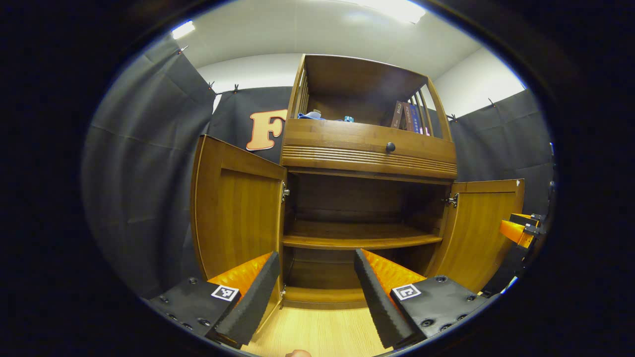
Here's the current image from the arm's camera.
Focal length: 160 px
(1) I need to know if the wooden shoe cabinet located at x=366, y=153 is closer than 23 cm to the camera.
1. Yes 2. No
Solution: 2.
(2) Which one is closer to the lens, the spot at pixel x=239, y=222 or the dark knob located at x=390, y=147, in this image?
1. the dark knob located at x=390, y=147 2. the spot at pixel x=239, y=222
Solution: 2.
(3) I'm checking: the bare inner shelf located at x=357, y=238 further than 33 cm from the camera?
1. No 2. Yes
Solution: 2.
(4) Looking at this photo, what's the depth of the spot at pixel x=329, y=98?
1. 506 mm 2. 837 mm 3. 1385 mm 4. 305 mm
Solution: 2.
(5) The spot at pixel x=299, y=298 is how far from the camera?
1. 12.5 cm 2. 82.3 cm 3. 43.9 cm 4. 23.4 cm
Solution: 3.
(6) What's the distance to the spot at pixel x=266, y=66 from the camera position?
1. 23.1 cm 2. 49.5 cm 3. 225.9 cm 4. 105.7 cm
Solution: 4.
